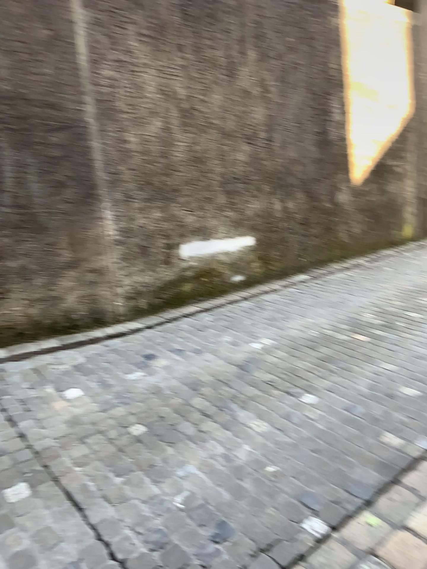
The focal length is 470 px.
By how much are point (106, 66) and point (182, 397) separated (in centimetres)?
232

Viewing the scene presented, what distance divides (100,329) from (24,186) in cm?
113

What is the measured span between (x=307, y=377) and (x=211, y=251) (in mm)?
1687

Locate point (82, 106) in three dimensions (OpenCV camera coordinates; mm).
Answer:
(-898, -1198, 3221)

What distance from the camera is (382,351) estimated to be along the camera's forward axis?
3.27 metres

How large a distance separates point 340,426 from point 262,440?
1.37ft

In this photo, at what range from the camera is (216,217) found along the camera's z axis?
13.8ft

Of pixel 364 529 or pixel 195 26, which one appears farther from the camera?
pixel 195 26

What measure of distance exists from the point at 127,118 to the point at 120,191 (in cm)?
53

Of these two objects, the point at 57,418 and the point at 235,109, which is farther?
the point at 235,109

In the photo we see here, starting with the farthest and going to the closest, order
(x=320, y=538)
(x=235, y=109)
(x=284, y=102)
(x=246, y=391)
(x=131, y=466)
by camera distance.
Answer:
(x=284, y=102)
(x=235, y=109)
(x=246, y=391)
(x=131, y=466)
(x=320, y=538)

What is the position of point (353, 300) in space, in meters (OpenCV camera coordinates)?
(1.28, 0.16, 4.36)

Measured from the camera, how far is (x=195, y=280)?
4125 mm

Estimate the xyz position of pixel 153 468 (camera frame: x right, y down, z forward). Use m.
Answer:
(-0.26, 0.81, 2.05)

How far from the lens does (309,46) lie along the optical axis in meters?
4.98

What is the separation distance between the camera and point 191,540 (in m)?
1.69

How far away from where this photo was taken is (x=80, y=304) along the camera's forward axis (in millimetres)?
3412

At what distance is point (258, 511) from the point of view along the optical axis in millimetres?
1827

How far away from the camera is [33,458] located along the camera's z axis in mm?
2115

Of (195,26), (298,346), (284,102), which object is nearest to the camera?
(298,346)

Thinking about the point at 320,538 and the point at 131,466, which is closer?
the point at 320,538

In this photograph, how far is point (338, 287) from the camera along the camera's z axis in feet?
15.8

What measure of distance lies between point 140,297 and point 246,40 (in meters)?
2.52
